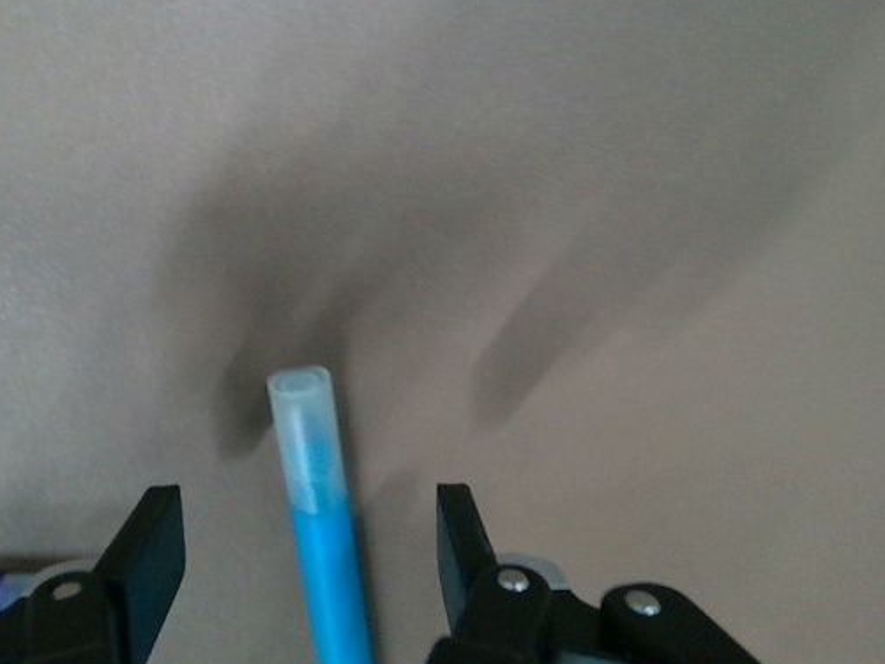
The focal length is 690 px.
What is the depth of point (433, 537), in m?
0.189
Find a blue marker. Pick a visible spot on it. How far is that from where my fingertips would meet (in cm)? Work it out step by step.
Where the fingertips would meet: pixel (308, 514), depth ≈ 16.4 cm
Blue marker: pixel (308, 444), depth ≈ 16.3 cm
Forward = object depth - fingertip depth = 16.3 - 16.4 = -0.1 cm
Right of the fingertips ≈ 0.0 cm
Down from the fingertips ≈ -1.7 cm
Straight-line distance = √(forward² + right² + down²) = √((-0.1)² + 0.0² + (-1.7)²) = 1.7 cm
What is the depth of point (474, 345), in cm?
17.2
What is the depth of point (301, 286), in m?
0.163
